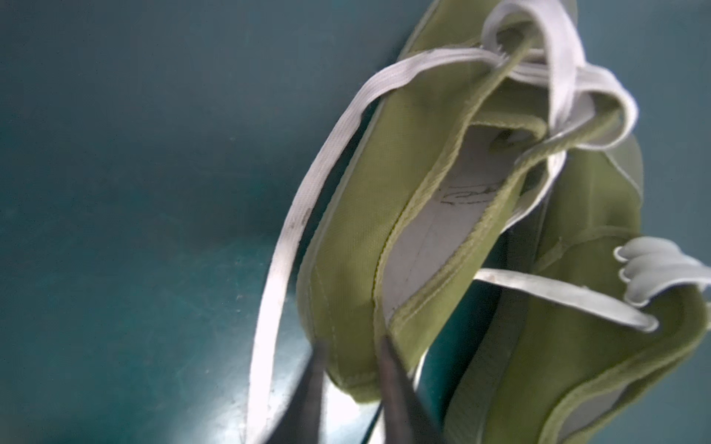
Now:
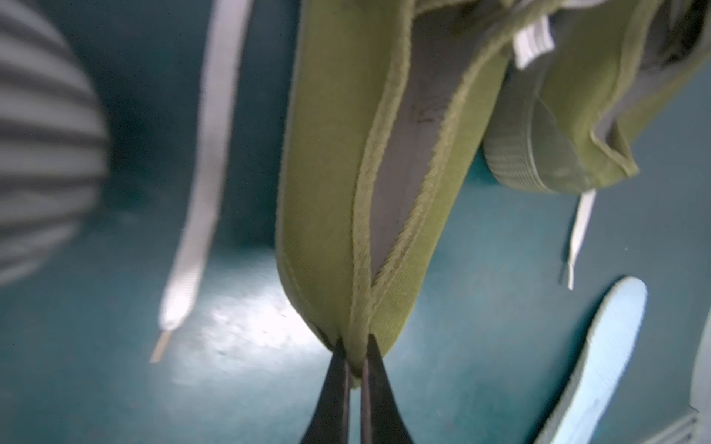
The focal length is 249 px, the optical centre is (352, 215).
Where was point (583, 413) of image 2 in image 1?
out of view
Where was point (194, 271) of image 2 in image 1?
out of view
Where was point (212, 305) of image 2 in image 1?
out of view
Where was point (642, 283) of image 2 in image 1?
out of view
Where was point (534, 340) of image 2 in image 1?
out of view
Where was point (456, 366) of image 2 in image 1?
out of view
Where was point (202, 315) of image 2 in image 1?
out of view
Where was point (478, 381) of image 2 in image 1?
out of view
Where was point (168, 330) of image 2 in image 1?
out of view
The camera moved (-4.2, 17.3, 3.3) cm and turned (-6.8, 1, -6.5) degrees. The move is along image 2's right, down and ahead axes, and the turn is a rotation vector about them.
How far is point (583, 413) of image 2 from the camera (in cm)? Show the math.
In image 1: out of view, so can't triangulate
Depth by eye ≈ 25.8 cm
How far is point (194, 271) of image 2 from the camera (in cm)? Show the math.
In image 1: out of view, so can't triangulate
Depth by eye ≈ 12.0 cm
